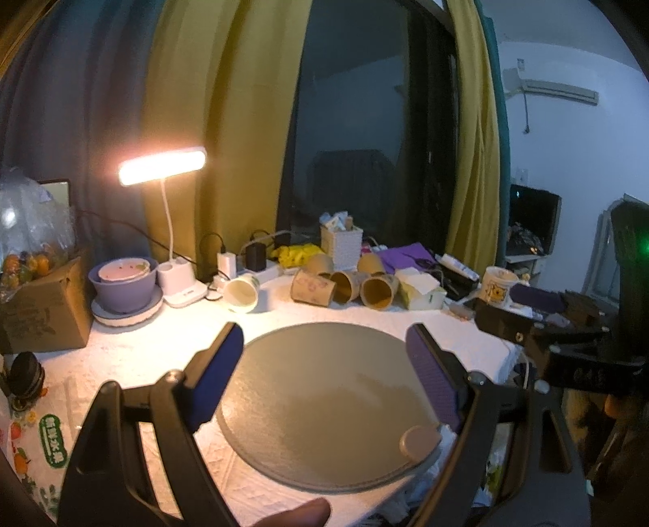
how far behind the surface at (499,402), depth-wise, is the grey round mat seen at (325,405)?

21.4 centimeters

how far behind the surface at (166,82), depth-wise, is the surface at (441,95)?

64.1 centimeters

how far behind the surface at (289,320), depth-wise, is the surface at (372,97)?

41.1 centimeters

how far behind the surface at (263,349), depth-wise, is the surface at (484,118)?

55.3 centimeters

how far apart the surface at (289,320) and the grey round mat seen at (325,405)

21.7 centimeters

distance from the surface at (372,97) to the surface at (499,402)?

112.3 centimeters

